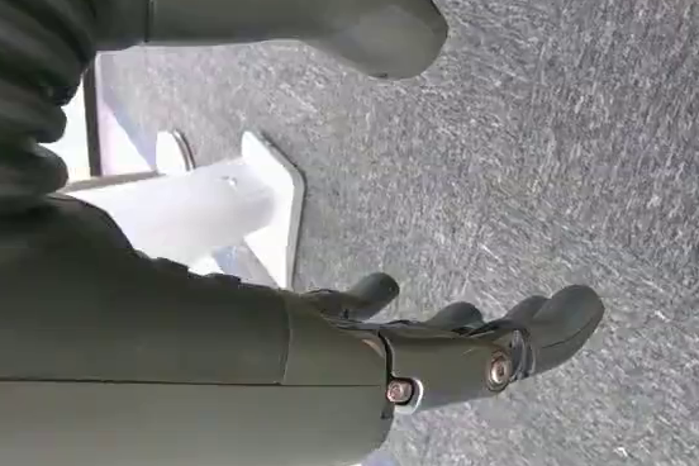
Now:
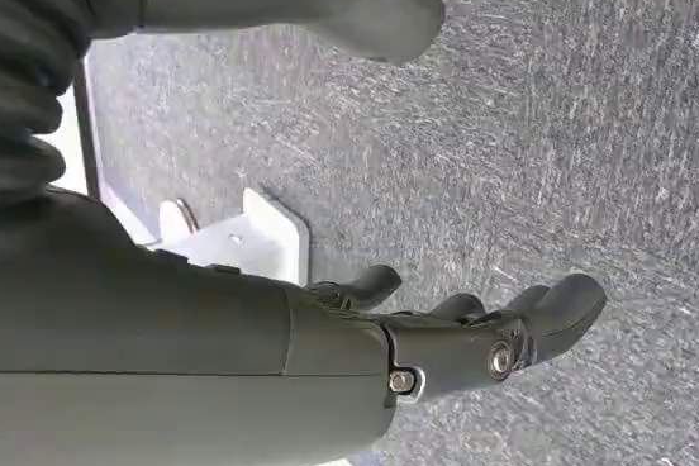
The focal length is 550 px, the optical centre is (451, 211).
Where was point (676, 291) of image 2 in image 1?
[654, 295]
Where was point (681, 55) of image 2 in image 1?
[693, 66]
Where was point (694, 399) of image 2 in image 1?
[656, 398]
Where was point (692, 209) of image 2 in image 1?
[680, 219]
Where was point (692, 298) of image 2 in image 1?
[668, 303]
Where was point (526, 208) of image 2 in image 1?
[520, 193]
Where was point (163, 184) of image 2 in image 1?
[162, 112]
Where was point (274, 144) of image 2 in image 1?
[278, 92]
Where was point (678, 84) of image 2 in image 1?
[685, 95]
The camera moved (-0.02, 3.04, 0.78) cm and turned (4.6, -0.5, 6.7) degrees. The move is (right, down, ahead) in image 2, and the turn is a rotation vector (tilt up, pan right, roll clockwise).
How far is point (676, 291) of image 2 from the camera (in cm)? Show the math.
Match in image 1: (654, 295)
Lens distortion: small
Corrected for the turn = (654, 295) rotated by (-4.6, 0.5, -6.7) degrees = (674, 316)
Disparity in y = 316 - 291 = 25 px
Pixels from centre = 316 - 211 = 105 px
Depth = (focal length * move down - pixels from centre * move ahead) / disparity = (550 * 3.04 - 105 * 0.78) / 25 = (1672 - 81.9) / 25 = 1590.1 / 25 = 63.6 cm
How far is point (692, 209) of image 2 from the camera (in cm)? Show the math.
Match in image 1: (680, 219)
Lens distortion: small
Corrected for the turn = (680, 219) rotated by (-4.6, 0.5, -6.7) degrees = (688, 236)
Disparity in y = 236 - 209 = 27 px
Pixels from centre = 236 - 211 = 25 px
Depth = (focal length * move down - pixels from centre * move ahead) / disparity = (550 * 3.04 - 25 * 0.78) / 27 = (1672 - 19.5) / 27 = 1652.5 / 27 = 61.2 cm
